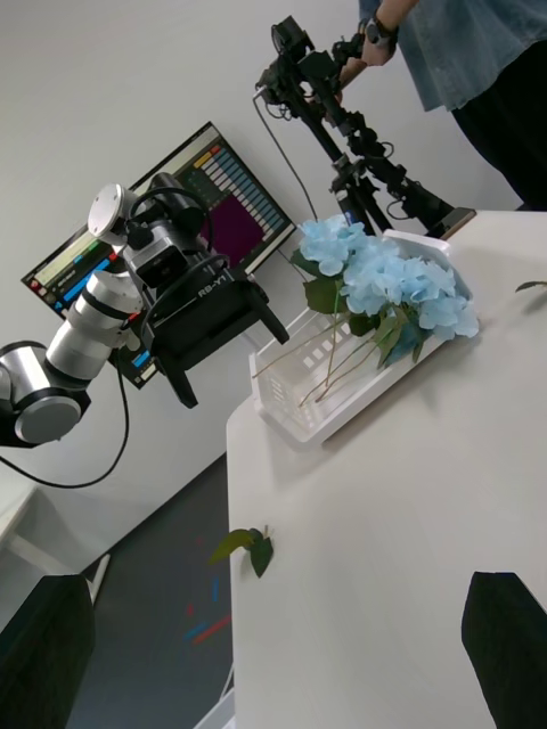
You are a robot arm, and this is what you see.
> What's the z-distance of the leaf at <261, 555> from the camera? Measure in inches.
23.8 inches.
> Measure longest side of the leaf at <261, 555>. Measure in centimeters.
4.4 centimeters.
